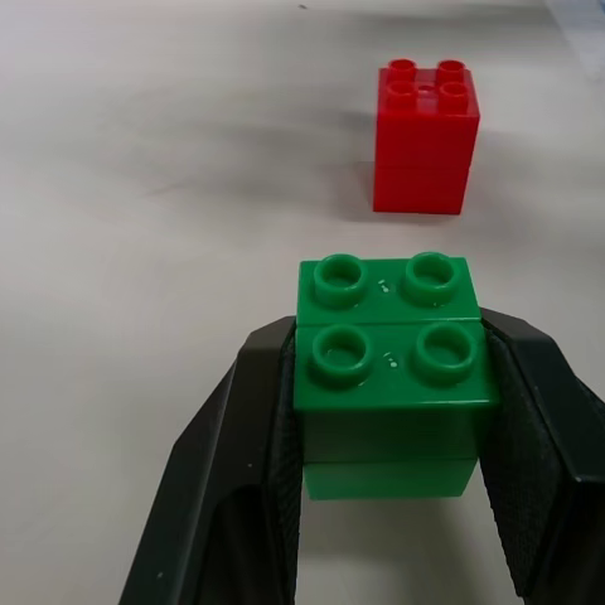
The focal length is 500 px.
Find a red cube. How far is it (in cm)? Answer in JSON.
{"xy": [425, 119], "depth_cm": 15.7}
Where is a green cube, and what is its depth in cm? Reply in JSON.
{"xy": [391, 377], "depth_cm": 7.7}
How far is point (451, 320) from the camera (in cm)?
8.5
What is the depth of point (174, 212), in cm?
18.5
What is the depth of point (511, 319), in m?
0.085
